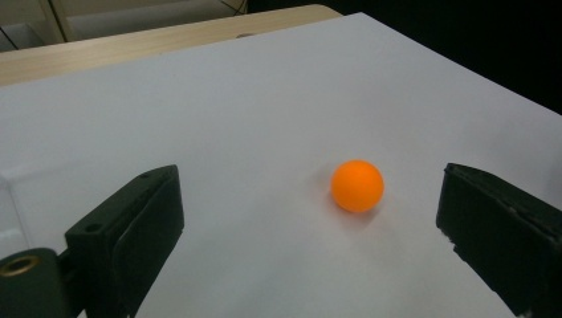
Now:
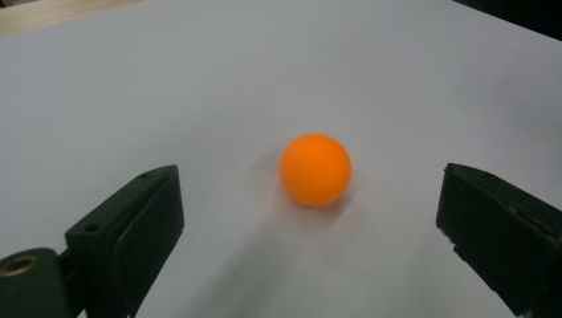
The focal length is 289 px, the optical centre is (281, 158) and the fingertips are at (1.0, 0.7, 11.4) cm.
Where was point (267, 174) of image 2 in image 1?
[317, 187]
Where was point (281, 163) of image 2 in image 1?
[333, 179]
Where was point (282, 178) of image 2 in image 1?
[333, 189]
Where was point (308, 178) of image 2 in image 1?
[354, 190]
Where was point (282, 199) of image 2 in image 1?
[329, 206]
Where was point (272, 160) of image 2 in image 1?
[320, 177]
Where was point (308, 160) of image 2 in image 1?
[355, 178]
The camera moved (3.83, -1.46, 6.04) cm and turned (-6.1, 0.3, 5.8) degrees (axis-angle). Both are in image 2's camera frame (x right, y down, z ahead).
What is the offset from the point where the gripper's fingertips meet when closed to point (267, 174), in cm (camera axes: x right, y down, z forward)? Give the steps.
Match in image 1: (317, 187)
Lens distortion: small
Corrected for the turn = (317, 187) rotated by (6.1, -0.3, -5.8) degrees = (316, 152)
Parallax in x = 316 - 267 = 49 px
Pixels from centre = 316 - 281 = 35 px
Depth = (focal length × move right - pixels from centre × move ahead) / parallax = (289 × 3.83 - 35 × 6.04) / 49 = (1106.87 - 211.4) / 49 = 895.47 / 49 = 18.3 cm
Right of the camera = (x - centre x) × depth / focal length = (267 - 281) × 18.3 / 289 = -0.9 cm
Down from the camera = (y - centre y) × depth / focal length = (174 - 158) × 18.3 / 289 = 1.0 cm
Offset = (right, down, depth) - fingertips = (-0.9, 1.0, 18.3) - (1.0, 0.7, 11.4) = (-1.9, 0.3, 6.9) cm
Between the fingers? no
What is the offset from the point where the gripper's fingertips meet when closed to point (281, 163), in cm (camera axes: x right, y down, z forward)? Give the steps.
Match in image 1: (333, 179)
Lens distortion: small
Corrected for the turn = (333, 179) rotated by (6.1, -0.3, -5.8) degrees = (332, 143)
Parallax in x = 332 - 281 = 51 px
Pixels from centre = 332 - 281 = 51 px
Depth = (focal length × move right - pixels from centre × move ahead) / parallax = (289 × 3.83 - 51 × 6.04) / 51 = (1106.87 - 308.04) / 51 = 798.83 / 51 = 15.7 cm
Right of the camera = (x - centre x) × depth / focal length = (281 - 281) × 15.7 / 289 = 0.0 cm
Down from the camera = (y - centre y) × depth / focal length = (163 - 158) × 15.7 / 289 = 0.3 cm
Offset = (right, down, depth) - fingertips = (0.0, 0.3, 15.7) - (1.0, 0.7, 11.4) = (-1.0, -0.4, 4.3) cm
Between the fingers? no
